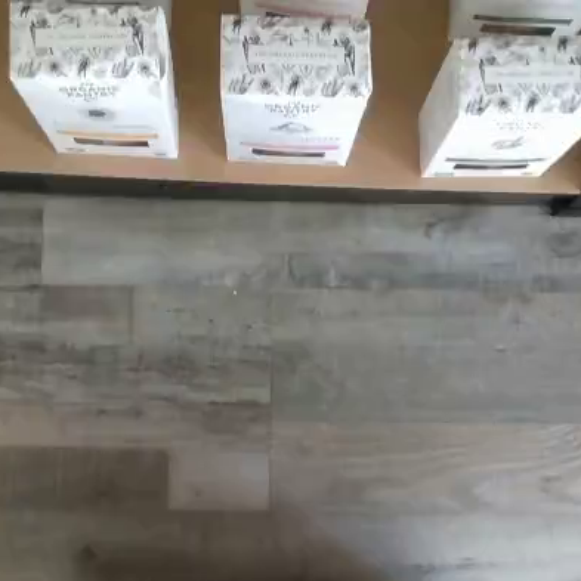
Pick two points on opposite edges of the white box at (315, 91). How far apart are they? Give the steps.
True size: about 12.0 cm
Endpoints: (221, 88), (370, 93)
Size in the image = sqrt((370 - 221)^2 + (93 - 88)^2) = 149 px
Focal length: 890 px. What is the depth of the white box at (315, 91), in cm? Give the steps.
Depth = focal length * true size / size in the image = 890 * 12.0 / 149 = 71.7 cm
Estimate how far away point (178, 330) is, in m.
0.95
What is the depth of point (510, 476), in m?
0.94
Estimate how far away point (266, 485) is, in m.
0.94
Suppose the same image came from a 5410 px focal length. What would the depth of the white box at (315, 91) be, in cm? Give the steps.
Depth = focal length * true size / size in the image = 5410 * 12.0 / 149 = 435.7 cm
